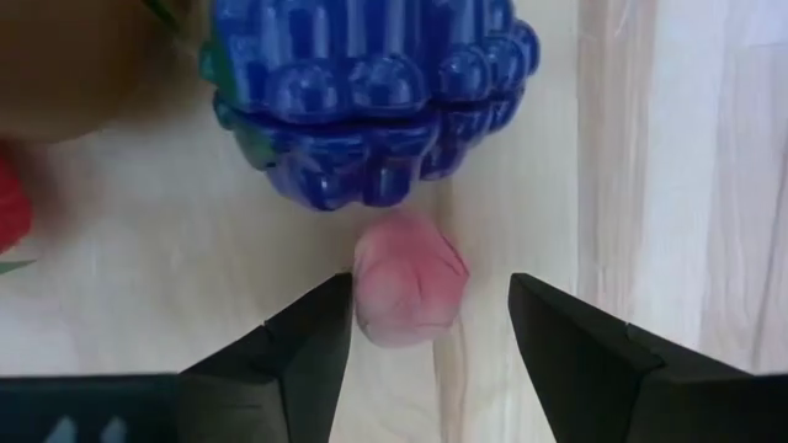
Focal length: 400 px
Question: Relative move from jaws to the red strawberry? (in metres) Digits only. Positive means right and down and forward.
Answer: -0.086, -0.032, -0.021

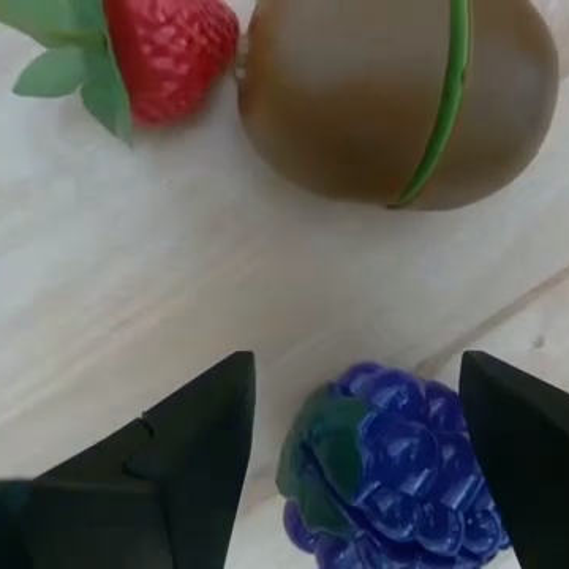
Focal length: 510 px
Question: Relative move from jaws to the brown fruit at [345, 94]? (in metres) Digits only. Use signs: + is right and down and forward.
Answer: -0.005, -0.057, -0.001

